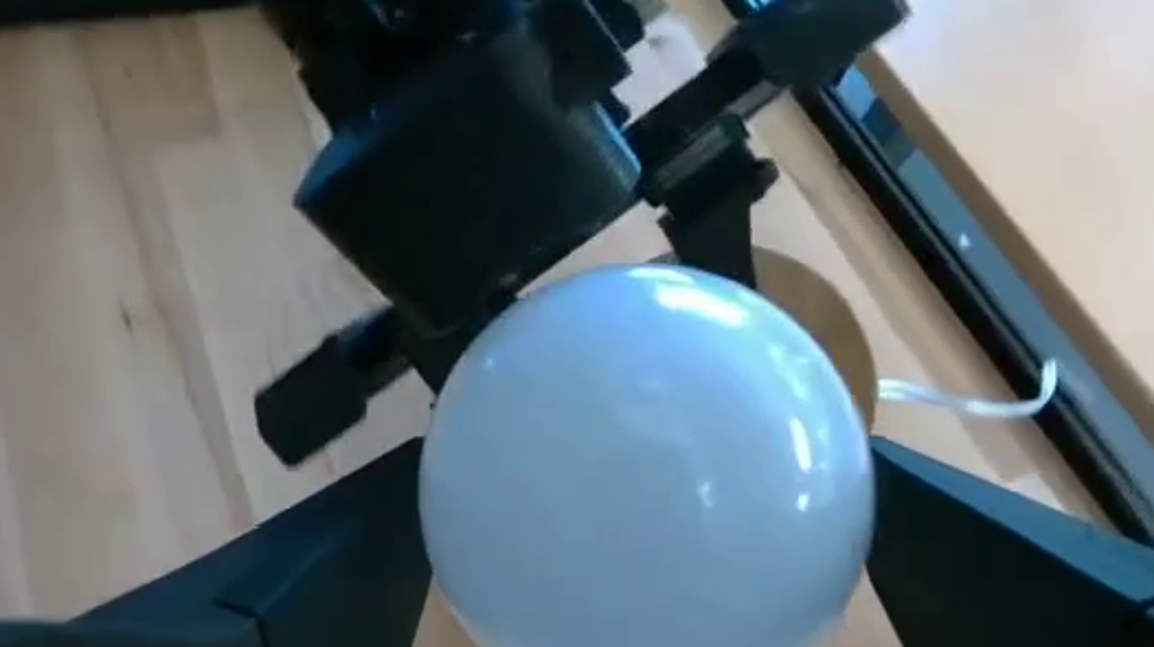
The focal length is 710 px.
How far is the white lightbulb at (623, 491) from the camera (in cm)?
8.9
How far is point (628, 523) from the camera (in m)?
0.081
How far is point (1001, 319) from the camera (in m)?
0.470
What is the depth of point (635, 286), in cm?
9.0
